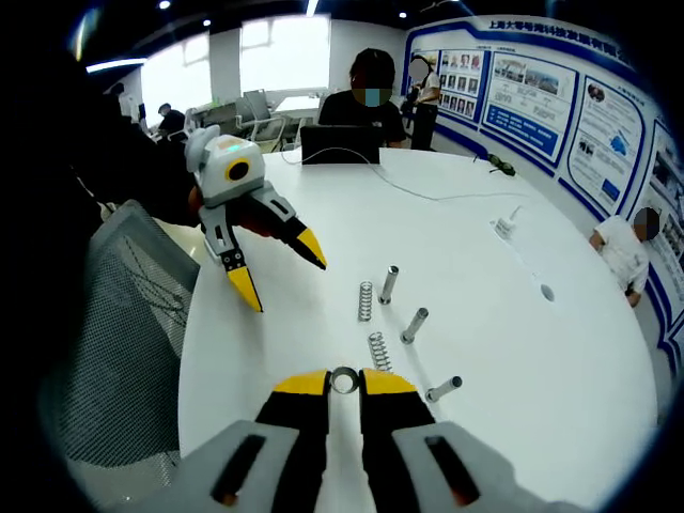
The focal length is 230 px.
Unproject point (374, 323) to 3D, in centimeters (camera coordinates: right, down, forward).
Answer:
(3.4, 7.0, 26.2)

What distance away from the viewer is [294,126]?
6.320ft

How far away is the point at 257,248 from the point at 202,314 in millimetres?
138

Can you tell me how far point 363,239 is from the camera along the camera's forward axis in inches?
14.44

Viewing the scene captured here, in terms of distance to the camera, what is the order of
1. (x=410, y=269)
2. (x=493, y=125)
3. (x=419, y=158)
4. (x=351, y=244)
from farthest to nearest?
(x=493, y=125) > (x=419, y=158) > (x=351, y=244) > (x=410, y=269)

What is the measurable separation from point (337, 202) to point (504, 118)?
2580 millimetres

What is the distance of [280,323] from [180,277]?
0.611ft

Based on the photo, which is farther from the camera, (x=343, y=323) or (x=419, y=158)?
(x=419, y=158)

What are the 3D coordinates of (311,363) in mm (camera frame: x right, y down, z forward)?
(-37, 106, 223)

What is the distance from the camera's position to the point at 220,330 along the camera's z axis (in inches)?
9.41

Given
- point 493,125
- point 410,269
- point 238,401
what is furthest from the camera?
point 493,125

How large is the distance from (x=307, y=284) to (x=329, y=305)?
0.144 ft

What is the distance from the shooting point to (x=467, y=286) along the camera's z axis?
0.306 metres

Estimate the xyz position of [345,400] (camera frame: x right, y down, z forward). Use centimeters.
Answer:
(0.0, 13.6, 19.6)

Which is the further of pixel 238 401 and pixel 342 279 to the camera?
pixel 342 279

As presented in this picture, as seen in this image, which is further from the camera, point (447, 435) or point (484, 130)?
point (484, 130)

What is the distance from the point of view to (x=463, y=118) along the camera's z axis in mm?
2283

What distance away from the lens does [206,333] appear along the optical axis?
23.3 centimetres

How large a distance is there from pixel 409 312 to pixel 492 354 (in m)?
0.128

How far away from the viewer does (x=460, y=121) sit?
2.367 metres

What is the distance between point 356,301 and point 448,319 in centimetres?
12.4

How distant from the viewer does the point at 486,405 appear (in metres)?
0.183

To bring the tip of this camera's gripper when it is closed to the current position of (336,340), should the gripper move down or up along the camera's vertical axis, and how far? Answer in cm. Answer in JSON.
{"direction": "down", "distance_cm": 2.4}

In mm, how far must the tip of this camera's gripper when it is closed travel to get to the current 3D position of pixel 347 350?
116

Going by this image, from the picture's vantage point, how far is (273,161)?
0.617m

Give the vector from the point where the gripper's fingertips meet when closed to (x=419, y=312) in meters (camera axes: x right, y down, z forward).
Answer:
(0.068, -0.015, 0.083)

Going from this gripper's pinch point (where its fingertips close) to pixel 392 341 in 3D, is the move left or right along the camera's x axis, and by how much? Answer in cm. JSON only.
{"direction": "right", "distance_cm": 5.0}
